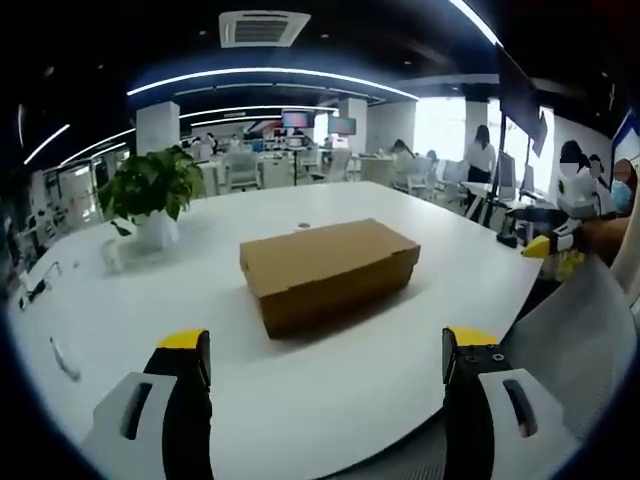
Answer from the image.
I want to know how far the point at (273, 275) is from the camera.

28.0 cm.

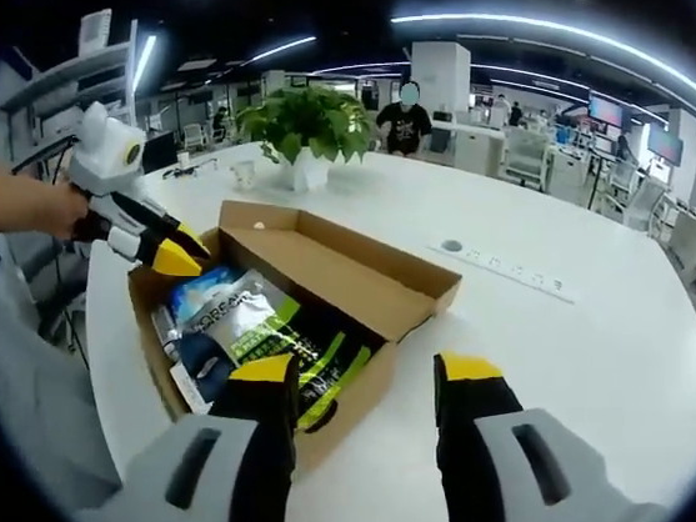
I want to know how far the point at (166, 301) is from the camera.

29.4 cm.

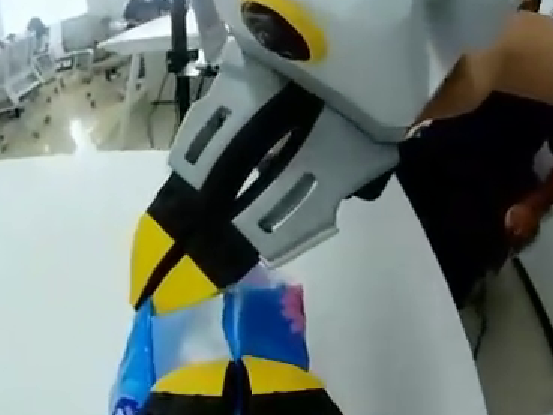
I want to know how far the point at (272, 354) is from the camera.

12.4 cm.

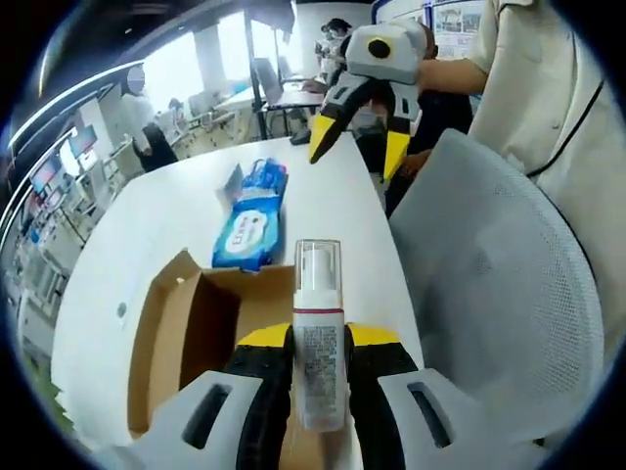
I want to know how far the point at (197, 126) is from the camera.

333.2 cm.

